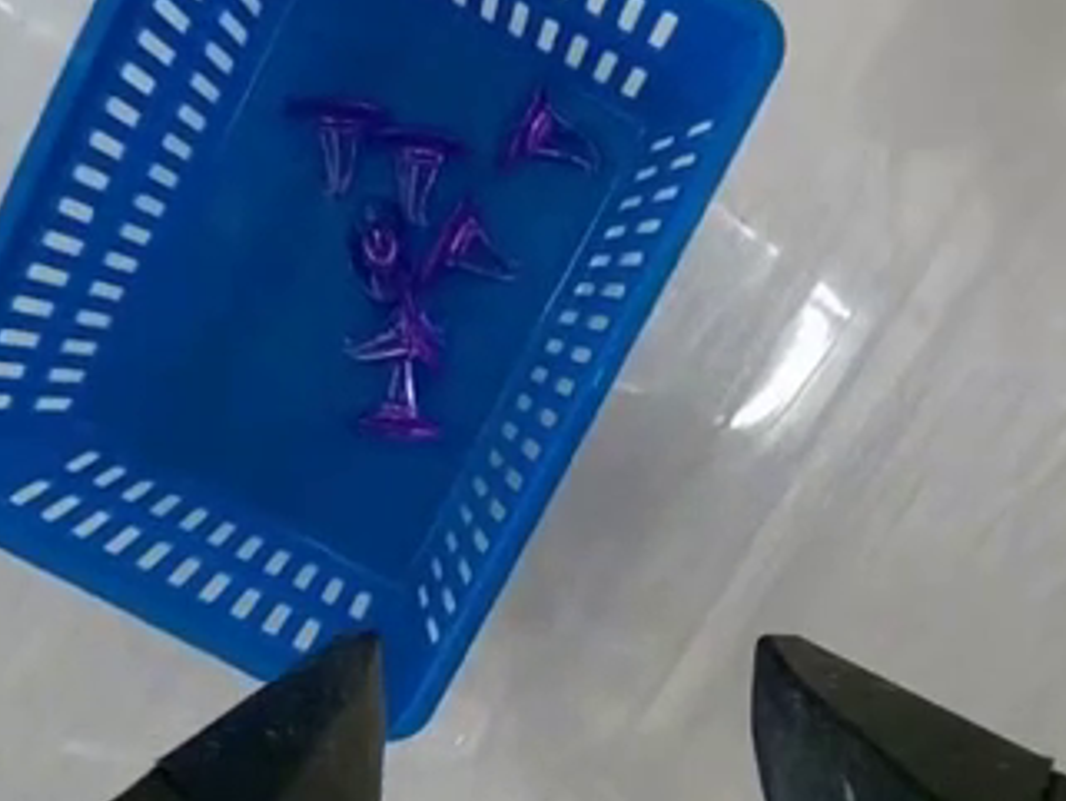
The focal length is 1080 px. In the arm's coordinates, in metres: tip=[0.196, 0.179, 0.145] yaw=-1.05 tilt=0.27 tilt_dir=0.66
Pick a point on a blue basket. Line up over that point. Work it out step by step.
Blue basket: at (4, 420)
Where the gripper would land: (544, 522)
Error right in the image ~ -0.111 m
Error up in the image ~ 0.025 m
Image right, in the arm's axes = (cos(yaw), sin(yaw)) = (cos(-1.05), sin(-1.05)) = (0.498, -0.867)
Image up, in the arm's axes = (-sin(yaw), cos(yaw)) = (0.867, 0.498)
Move = error right * image right + error up * image up = -0.111 * (0.498, -0.867) + 0.025 * (0.867, 0.498) = (-0.034, 0.109) m
Goal = tip + move = (0.196, 0.179) + (-0.034, 0.109) = (0.162, 0.288) m
Distance to move = sqrt((-0.034)**2 + 0.109**2) = 0.114 m
Lined up to begin with (within 0.02 m)? 0.114 >= 0.02, so no
